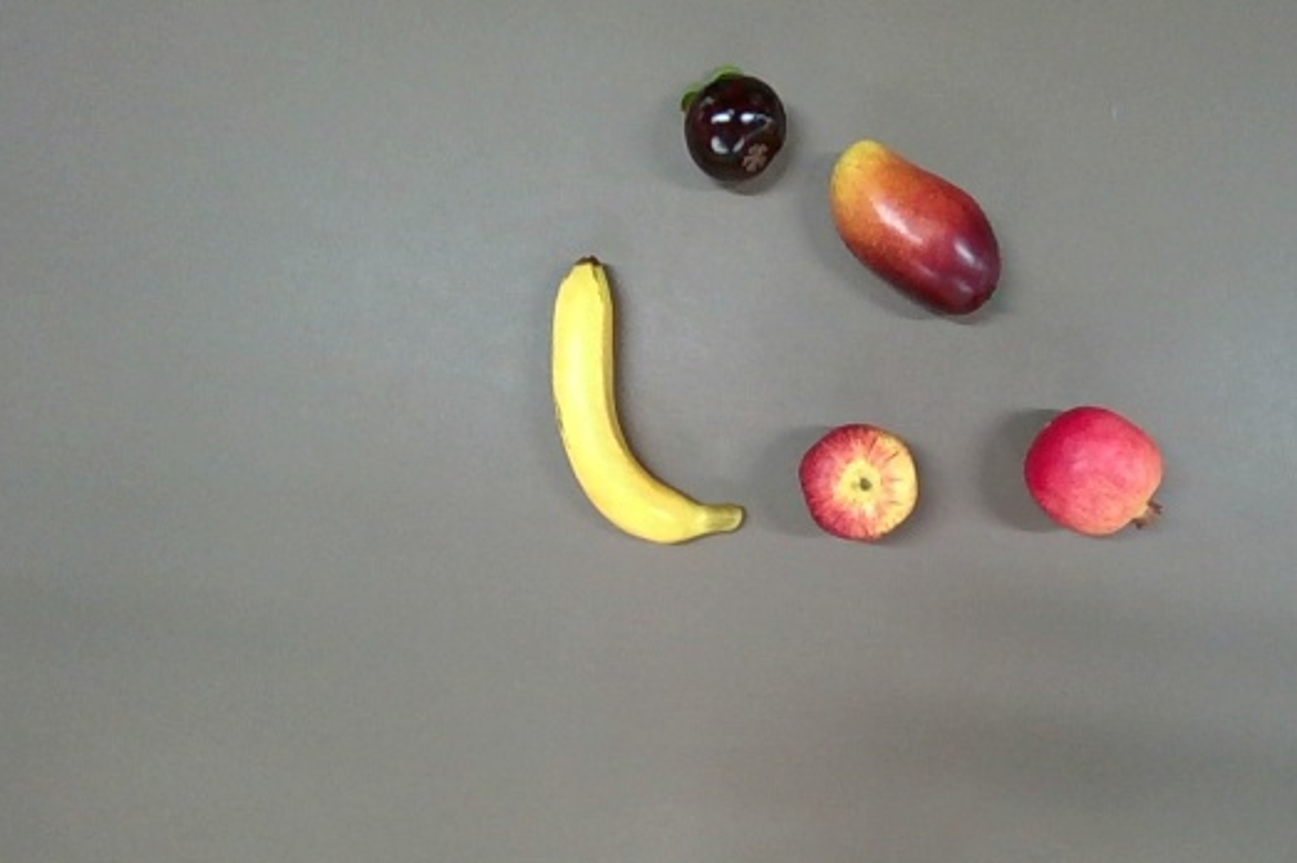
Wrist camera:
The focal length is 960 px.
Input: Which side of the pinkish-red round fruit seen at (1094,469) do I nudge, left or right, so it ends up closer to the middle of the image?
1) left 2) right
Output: 2
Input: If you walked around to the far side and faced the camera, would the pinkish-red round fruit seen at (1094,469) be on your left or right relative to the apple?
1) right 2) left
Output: 2
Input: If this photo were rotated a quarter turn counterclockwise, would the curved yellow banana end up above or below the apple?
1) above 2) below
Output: 2
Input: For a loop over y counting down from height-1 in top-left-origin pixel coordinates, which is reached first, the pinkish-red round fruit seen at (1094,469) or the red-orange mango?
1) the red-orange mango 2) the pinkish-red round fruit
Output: 2
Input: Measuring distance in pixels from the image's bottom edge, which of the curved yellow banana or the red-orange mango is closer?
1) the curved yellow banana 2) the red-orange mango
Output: 1
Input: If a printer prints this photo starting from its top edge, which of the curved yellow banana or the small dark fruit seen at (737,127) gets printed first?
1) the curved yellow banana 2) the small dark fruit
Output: 2
